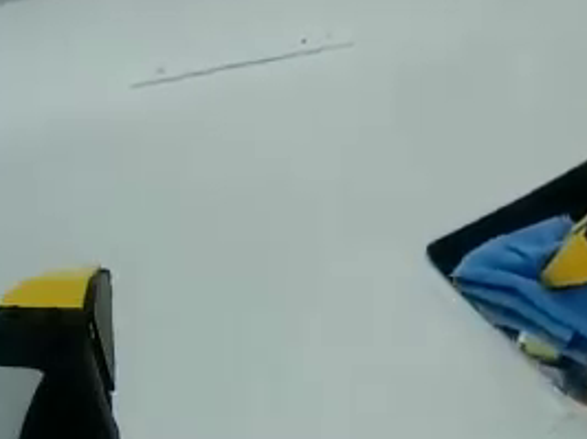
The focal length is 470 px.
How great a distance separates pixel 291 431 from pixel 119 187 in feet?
0.944

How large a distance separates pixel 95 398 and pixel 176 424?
0.186 m

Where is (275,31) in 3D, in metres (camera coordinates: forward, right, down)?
(0.736, -0.035, -0.311)

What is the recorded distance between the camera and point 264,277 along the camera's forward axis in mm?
332

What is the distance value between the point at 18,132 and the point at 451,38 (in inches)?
26.82

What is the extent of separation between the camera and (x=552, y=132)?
1.439 ft

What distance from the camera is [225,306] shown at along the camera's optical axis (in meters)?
0.315

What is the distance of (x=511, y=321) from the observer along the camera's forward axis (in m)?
0.260

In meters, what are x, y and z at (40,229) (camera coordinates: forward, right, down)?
(0.389, -0.234, 0.023)

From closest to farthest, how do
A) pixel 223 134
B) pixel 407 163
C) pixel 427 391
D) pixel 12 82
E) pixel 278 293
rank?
1. pixel 427 391
2. pixel 278 293
3. pixel 407 163
4. pixel 223 134
5. pixel 12 82

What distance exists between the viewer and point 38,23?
37.05 inches

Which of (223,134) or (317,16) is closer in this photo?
(223,134)

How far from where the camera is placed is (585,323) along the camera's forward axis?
229 mm

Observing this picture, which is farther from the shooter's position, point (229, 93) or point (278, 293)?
point (229, 93)

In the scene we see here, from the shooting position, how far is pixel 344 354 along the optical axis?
0.906ft

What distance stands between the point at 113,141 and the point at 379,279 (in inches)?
13.59

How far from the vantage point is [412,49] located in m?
0.660

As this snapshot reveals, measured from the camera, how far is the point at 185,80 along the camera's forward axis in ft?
2.042

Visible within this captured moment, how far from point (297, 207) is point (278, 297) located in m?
0.098

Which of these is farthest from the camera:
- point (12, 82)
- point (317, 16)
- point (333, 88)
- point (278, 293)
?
point (317, 16)

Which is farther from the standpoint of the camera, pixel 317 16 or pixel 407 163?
pixel 317 16

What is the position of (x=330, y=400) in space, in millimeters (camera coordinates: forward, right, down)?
(253, 17, 105)

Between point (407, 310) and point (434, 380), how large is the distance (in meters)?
0.056
